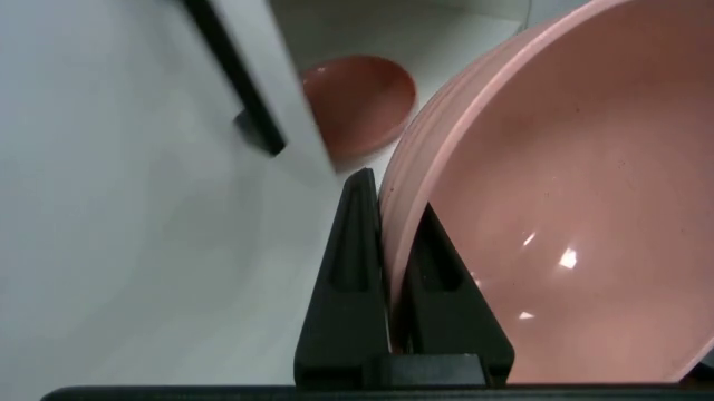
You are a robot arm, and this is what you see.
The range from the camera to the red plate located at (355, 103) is 17 inches.
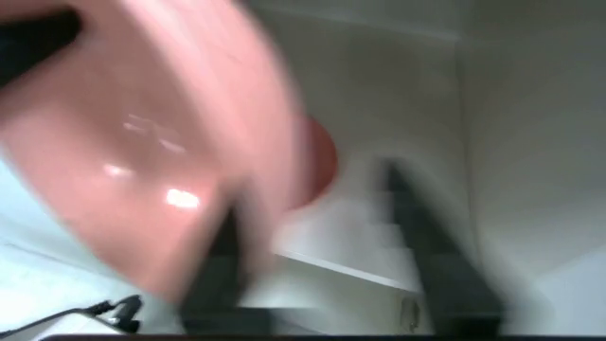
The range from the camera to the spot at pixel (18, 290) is 26 inches.
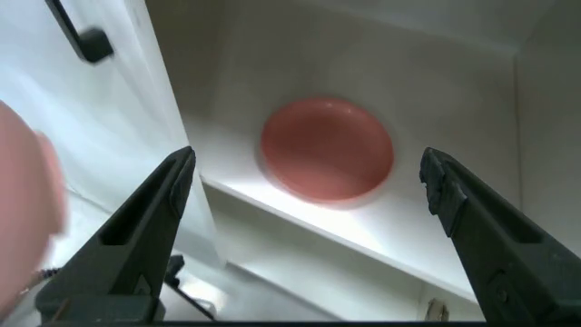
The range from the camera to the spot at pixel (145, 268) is 3 inches.
